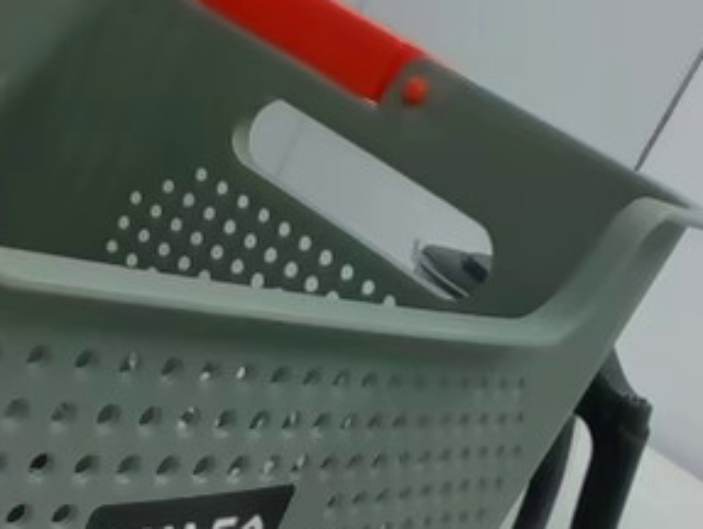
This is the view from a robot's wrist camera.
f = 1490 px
How far is the spot at (449, 126) from me, looking through this camera?
=> 478 mm
How far is the spot at (415, 348) from me, looking through this camera?
=> 316 mm
How far is the spot at (182, 13) from me, looking through this camera?
=> 527 mm
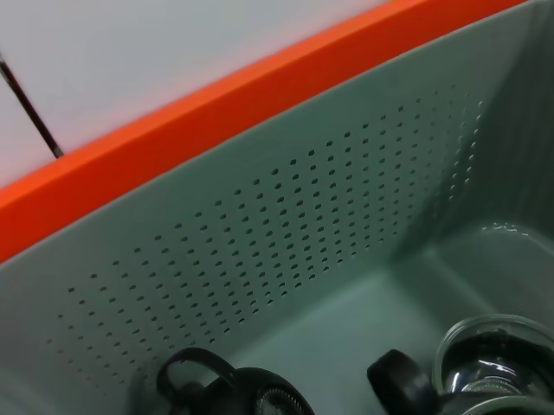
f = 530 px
How far is the spot at (254, 201) from me, looking through this camera?
=> 246 mm
How far is the spot at (260, 349) from me, looking through this camera?
=> 336 mm
How far is the spot at (103, 198) from me, looking through this camera?
=> 201 mm
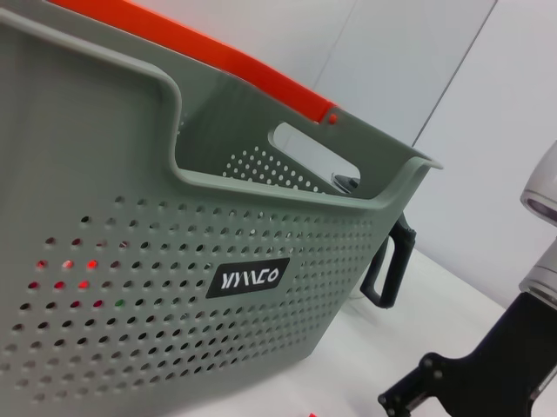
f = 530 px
How far is the spot at (443, 160) from me, looking through this camera?
=> 952 mm
How far is the basket at (173, 278) from me, looking through this camera?
=> 251 mm
How far is the spot at (333, 115) from me, looking through this camera?
=> 481 mm
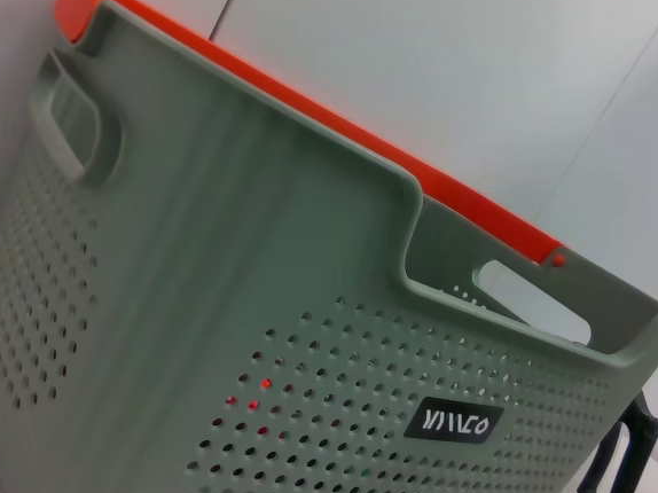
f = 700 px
How far is the grey-green storage bin at (250, 318) from me, looking through this camera?
=> 244 mm
How far is the spot at (93, 469) from me, looking through this camera?
=> 256 mm
How far is the black handle at (623, 467) from me, looking through this camera?
=> 564 mm
